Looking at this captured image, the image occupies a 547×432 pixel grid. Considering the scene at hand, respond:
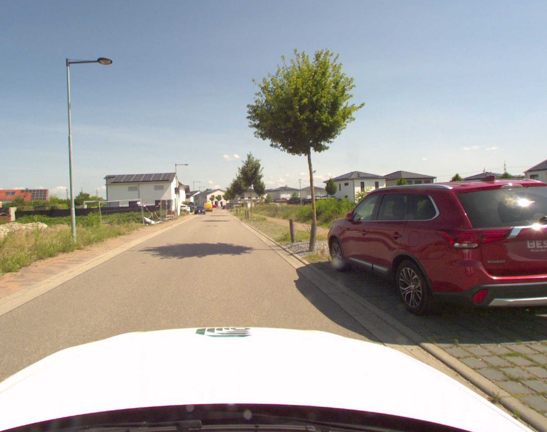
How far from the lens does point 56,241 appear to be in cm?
900

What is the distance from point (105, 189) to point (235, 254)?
54796mm

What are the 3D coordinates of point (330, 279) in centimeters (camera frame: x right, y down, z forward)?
(102, 117, 661)

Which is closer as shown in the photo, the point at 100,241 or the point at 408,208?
the point at 408,208

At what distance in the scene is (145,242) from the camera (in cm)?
1266

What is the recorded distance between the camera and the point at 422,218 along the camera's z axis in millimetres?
4567

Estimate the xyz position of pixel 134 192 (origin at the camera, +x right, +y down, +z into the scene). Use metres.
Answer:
(-23.80, -4.02, 54.13)

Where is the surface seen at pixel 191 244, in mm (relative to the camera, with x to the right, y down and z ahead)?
(-3057, 1035, 12011)

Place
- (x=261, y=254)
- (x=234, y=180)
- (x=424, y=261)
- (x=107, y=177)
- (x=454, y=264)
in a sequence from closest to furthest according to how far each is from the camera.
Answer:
(x=454, y=264), (x=424, y=261), (x=261, y=254), (x=234, y=180), (x=107, y=177)

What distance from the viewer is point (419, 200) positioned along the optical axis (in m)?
4.72

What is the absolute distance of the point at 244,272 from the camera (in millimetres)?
7374

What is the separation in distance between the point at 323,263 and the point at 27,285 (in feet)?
20.2

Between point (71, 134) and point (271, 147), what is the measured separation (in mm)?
6891

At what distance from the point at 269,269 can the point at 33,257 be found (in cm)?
614

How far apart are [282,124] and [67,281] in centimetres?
721

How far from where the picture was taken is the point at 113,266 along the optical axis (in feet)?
25.2

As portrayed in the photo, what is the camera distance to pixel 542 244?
13.0ft

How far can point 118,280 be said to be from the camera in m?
6.33

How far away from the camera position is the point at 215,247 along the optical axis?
1126 centimetres

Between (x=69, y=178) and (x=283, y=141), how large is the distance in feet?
24.3

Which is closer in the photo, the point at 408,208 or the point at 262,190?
the point at 408,208

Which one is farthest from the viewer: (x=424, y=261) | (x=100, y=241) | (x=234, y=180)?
(x=234, y=180)

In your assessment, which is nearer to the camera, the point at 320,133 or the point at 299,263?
the point at 299,263
